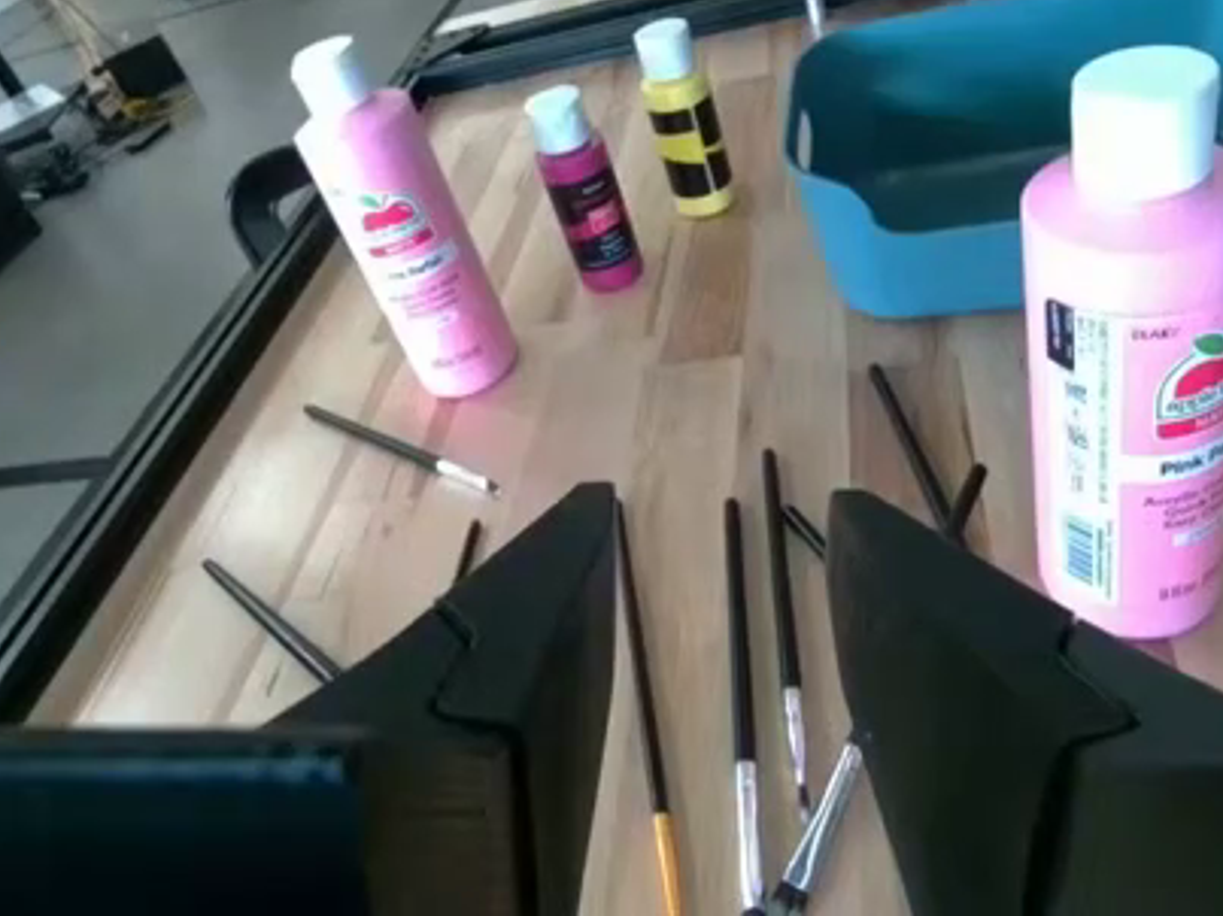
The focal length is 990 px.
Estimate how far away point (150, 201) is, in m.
3.29
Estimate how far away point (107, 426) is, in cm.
224.9
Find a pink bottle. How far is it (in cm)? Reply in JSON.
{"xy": [1148, 207], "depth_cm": 20.5}
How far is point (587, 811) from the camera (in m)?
0.09
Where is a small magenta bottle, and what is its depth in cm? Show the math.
Pixel: (575, 162)
Edges: (549, 88), (616, 290)
Apparent span = √((616 − 549)² + (290 − 88)²) = 213 px
Physical span ≈ 10.3 cm
Depth = focal length × physical span / apparent span = 990 × 10.3 / 213 = 47.9 cm
